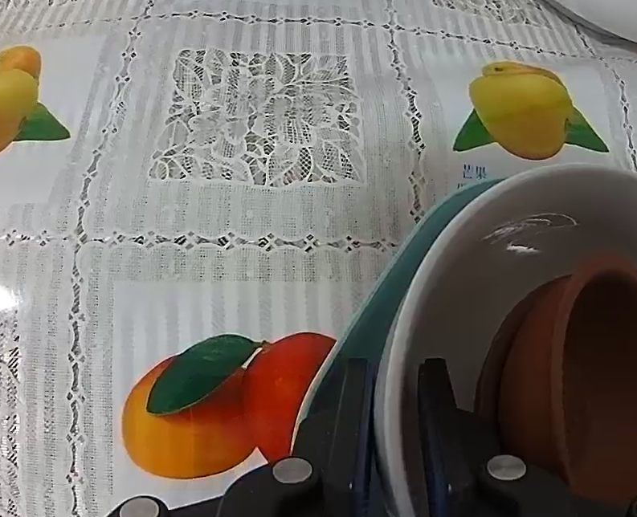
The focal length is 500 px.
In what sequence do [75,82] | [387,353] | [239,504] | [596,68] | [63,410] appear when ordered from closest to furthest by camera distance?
[239,504], [387,353], [63,410], [75,82], [596,68]

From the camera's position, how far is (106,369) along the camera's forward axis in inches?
5.98

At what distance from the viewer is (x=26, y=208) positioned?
0.169 metres

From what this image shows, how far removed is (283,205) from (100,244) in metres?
0.069

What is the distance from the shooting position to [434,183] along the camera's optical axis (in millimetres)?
188

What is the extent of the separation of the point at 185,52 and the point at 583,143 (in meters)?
0.190

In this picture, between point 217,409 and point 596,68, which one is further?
point 596,68

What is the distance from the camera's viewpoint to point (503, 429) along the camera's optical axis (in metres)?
0.092

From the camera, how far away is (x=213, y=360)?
6.18 inches

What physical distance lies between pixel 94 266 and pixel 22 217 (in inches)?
1.60

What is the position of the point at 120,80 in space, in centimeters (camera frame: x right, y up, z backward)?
(-8.9, 7.6, -19.5)

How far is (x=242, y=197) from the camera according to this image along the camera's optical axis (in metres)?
0.179

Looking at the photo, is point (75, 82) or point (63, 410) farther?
point (75, 82)

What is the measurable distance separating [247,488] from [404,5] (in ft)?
0.784

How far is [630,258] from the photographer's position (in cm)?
12.6

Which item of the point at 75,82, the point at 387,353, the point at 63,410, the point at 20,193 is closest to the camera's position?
the point at 387,353

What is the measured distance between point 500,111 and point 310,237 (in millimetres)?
102

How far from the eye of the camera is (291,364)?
15.9cm

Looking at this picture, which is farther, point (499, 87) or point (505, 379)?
point (499, 87)

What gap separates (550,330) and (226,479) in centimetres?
10.8

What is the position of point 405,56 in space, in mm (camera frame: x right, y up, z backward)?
(39, 95, -217)

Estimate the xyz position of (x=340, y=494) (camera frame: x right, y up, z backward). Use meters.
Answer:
(0.003, -0.038, -0.073)

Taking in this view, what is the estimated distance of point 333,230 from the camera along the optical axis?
17.8 cm
